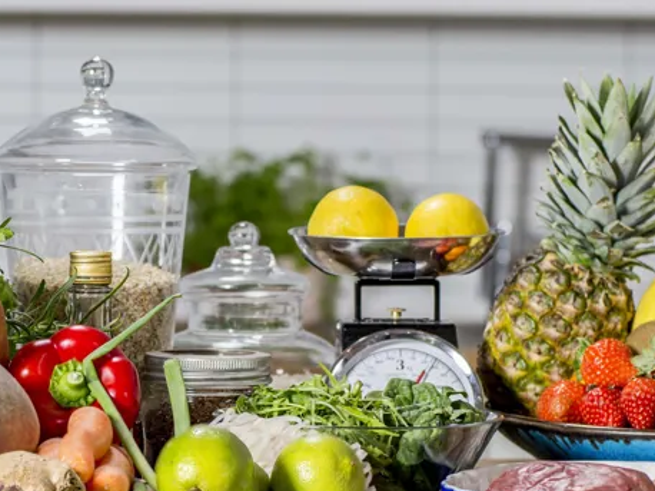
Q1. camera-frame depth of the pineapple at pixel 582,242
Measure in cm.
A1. About 180.8 centimetres from the camera.

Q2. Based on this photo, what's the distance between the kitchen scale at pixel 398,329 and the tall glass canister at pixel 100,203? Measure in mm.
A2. That's roughly 291 millimetres.

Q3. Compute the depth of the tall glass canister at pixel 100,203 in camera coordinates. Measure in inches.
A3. The depth is 69.6 inches.

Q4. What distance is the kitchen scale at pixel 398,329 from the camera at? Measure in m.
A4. Estimated at 1.606 metres.

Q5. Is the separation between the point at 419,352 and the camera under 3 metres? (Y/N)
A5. Y.

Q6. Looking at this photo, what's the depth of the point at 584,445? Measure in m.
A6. Around 1.589 metres.

